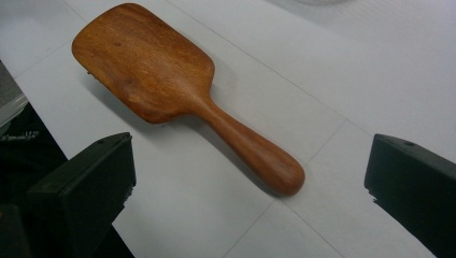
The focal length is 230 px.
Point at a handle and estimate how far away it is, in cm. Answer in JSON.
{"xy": [274, 166], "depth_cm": 17.6}
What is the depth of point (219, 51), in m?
0.26
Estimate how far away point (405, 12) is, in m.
0.25
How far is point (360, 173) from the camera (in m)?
0.19
